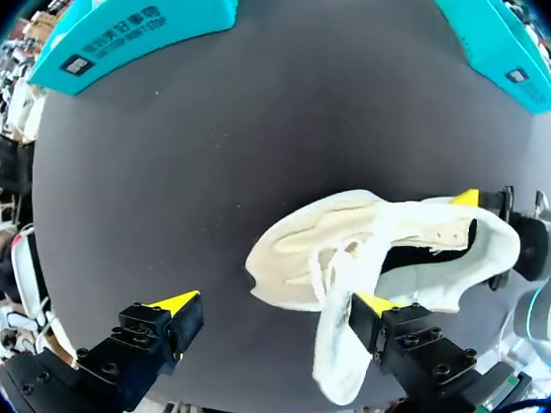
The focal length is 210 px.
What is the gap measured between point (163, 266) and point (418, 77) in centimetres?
42.9

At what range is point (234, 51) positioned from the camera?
0.689 ft

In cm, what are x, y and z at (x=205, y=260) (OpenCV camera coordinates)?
(-8.3, 6.3, 23.0)

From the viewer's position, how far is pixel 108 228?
238mm

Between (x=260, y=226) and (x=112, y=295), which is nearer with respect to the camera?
(x=260, y=226)

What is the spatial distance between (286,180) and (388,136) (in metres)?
0.13

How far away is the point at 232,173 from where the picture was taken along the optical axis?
22.1 cm

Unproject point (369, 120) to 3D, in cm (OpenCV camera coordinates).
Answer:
(10.7, -10.0, 20.8)

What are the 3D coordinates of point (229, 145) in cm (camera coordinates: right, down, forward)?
(-5.0, -6.7, 21.9)

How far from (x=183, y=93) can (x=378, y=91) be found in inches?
9.42

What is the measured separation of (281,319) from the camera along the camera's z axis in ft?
0.76

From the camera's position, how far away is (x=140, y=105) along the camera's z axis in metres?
0.22

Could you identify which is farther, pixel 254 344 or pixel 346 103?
pixel 254 344

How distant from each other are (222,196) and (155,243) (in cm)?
11.1

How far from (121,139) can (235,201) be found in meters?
0.20

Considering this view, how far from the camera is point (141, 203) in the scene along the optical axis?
0.757 feet

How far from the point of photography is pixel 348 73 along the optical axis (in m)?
0.20

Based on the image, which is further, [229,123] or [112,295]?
[112,295]

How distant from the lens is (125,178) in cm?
23.0

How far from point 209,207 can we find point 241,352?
0.20 metres

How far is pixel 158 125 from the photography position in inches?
8.75
